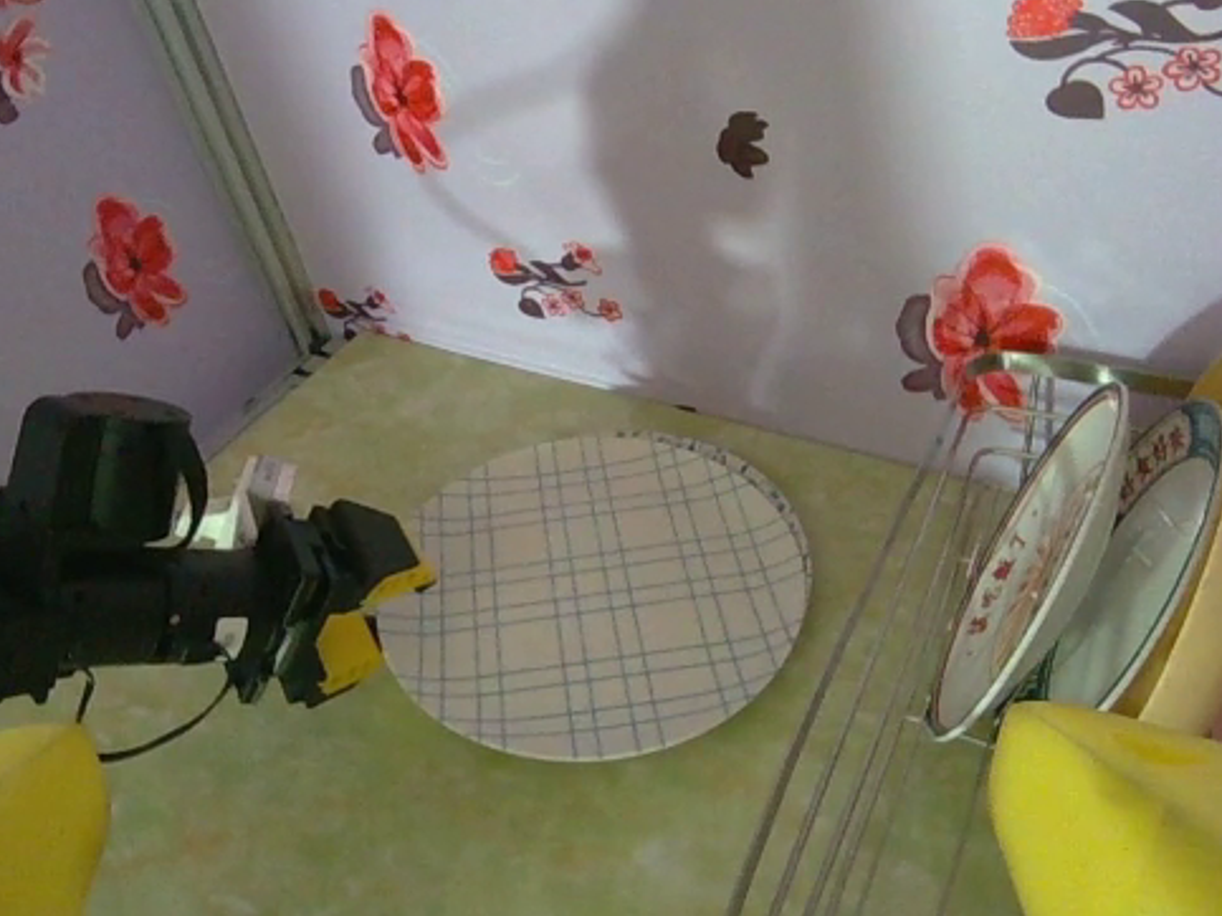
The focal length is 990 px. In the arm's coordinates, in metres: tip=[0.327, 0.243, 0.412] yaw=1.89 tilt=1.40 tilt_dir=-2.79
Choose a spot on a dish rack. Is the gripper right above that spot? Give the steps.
Dish rack: at (871, 879)
Going straight down, the gripper lands: below the image
Offset right in the image ~ 0.073 m
Offset up in the image ~ 0.182 m
Image right, in the arm's axes = (cos(yaw), sin(yaw)) = (cos(1.89), sin(1.89)) = (-0.314, 0.949)
Image up, in the arm's axes = (-sin(yaw), cos(yaw)) = (-0.949, -0.314)
Move = offset right * image right + offset up * image up = 0.073 * (-0.314, 0.949) + 0.182 * (-0.949, -0.314) = (-0.196, 0.012) m
New position = tip + move = (0.327, 0.243) + (-0.196, 0.012) = (0.131, 0.255) m
Distance to move = sqrt((-0.196)**2 + 0.012**2) = 0.196 m
Lined up (within 0.02 m)? 0.196 >= 0.02, so no
